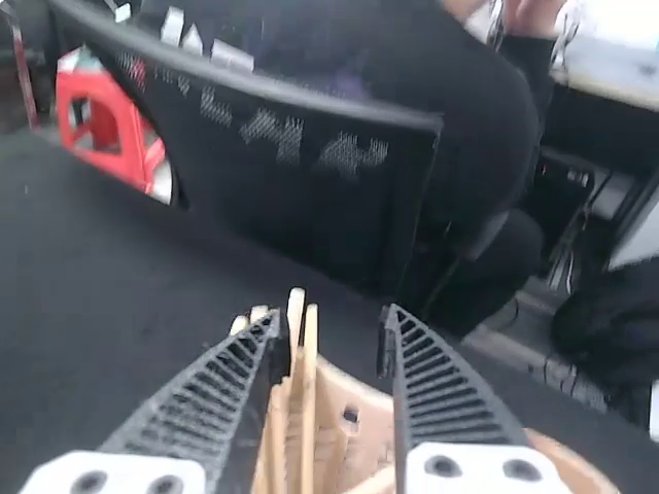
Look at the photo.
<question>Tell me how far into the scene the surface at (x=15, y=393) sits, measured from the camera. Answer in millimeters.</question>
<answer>324</answer>
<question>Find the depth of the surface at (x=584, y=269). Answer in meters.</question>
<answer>1.514</answer>
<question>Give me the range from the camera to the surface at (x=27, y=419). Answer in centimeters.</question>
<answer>31.2</answer>
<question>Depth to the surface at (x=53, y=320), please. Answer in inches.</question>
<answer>14.8</answer>
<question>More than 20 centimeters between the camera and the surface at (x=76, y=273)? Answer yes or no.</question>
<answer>Yes</answer>
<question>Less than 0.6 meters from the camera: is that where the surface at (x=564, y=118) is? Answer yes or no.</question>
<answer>No</answer>
